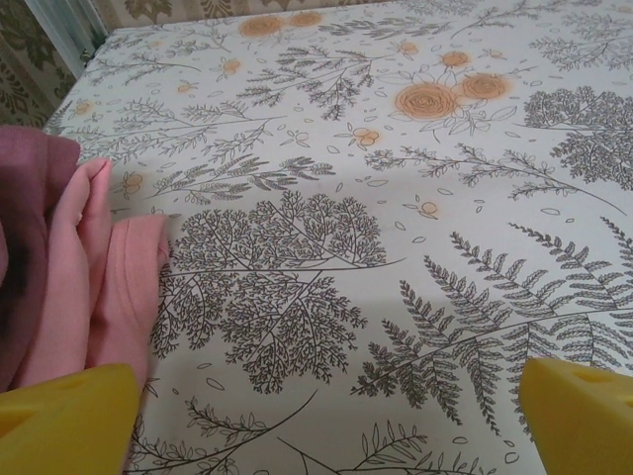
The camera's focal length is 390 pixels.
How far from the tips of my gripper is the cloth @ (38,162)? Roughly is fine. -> 5 inches
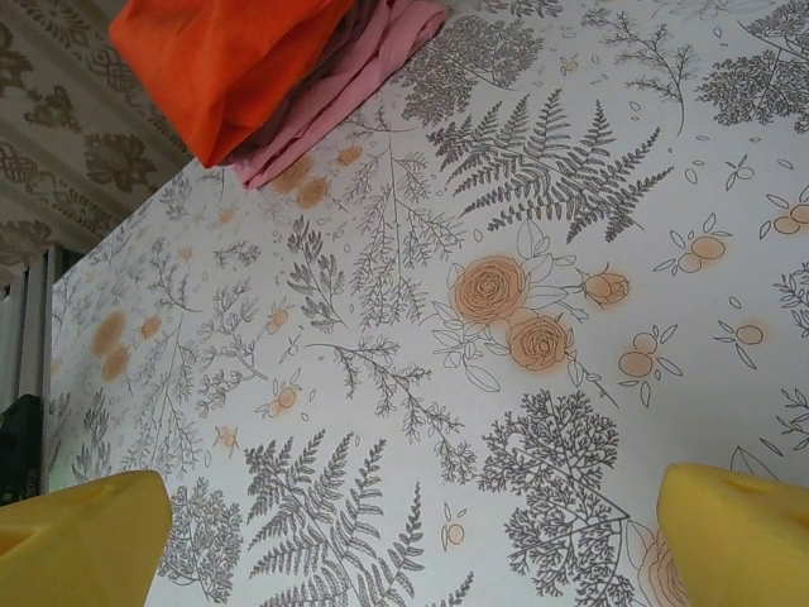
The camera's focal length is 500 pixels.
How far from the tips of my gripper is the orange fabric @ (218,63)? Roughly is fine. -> 12 inches
